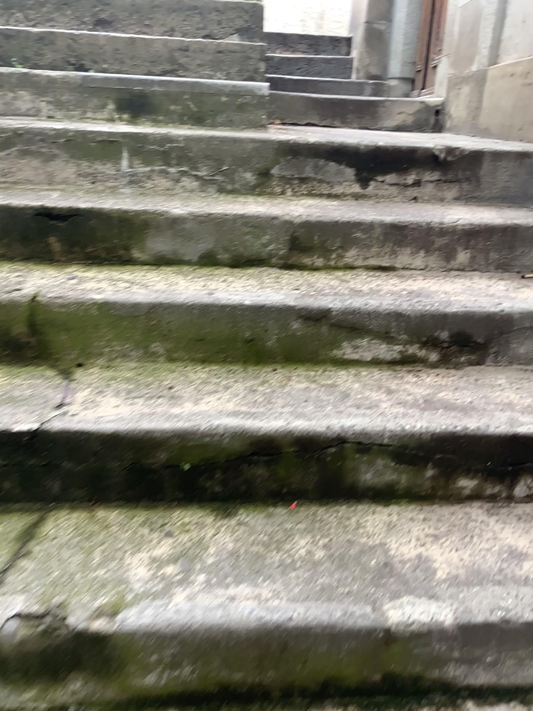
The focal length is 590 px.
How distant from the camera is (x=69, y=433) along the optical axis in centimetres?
108

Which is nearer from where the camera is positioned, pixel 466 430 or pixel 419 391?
pixel 466 430

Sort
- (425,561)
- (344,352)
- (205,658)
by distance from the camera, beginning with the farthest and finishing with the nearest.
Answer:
(344,352), (425,561), (205,658)

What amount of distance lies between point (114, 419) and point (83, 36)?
182cm

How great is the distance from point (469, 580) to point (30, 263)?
1238 mm

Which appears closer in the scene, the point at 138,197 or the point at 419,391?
the point at 419,391

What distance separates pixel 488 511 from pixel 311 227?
0.84 meters

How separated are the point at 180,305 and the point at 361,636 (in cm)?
77

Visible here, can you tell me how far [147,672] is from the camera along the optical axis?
912mm

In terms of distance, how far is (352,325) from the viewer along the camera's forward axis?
1.41 metres

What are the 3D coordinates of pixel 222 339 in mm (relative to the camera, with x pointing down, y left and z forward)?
(-21, 101, 1381)

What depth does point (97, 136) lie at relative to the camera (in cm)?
177

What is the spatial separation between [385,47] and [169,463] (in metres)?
4.07

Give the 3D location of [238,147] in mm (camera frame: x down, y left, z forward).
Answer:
(-607, 81, 1787)

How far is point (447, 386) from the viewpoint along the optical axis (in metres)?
1.35

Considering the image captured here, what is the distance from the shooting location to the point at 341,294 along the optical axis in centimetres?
146

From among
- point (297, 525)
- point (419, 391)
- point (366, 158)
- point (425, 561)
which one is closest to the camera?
point (425, 561)

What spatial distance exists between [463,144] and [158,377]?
49.9 inches

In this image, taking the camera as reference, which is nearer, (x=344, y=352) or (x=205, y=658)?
(x=205, y=658)

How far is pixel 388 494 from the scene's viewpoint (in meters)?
1.20

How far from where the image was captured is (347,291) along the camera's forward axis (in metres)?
1.48

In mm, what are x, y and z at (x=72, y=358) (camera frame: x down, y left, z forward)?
(24, 437, 1335)

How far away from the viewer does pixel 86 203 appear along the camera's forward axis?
5.23 feet
